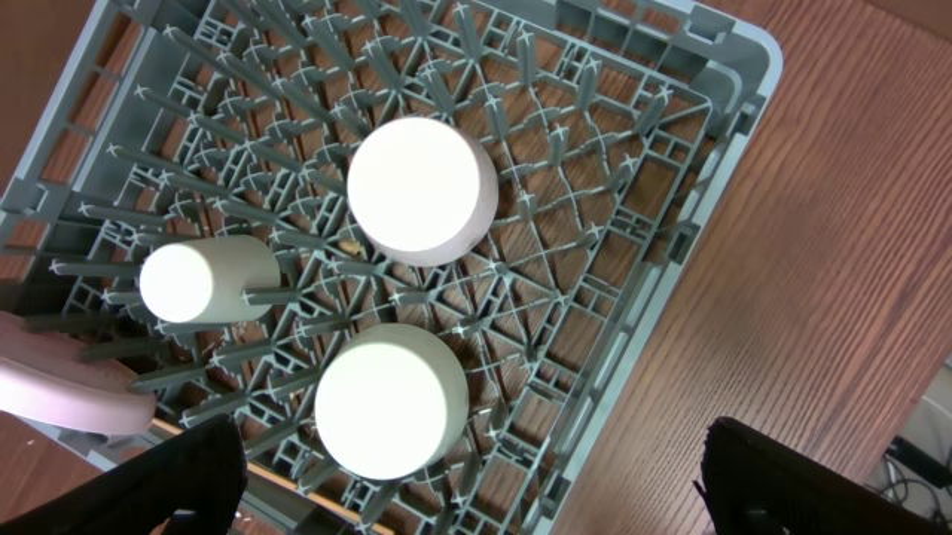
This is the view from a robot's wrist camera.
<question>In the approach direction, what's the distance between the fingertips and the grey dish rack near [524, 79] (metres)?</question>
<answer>I'd say 0.362 metres.</answer>
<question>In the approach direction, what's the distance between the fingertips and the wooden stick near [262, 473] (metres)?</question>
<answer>I'd say 0.231 metres.</answer>
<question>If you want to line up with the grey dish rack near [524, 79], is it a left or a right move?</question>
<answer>The grey dish rack near [524, 79]? right.</answer>
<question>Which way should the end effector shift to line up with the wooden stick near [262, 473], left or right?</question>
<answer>For the wooden stick near [262, 473], it's left.</answer>
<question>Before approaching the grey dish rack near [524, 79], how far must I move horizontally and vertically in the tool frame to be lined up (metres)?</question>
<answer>It's 0.042 metres to the right and 0.046 metres up in the gripper's frame.</answer>
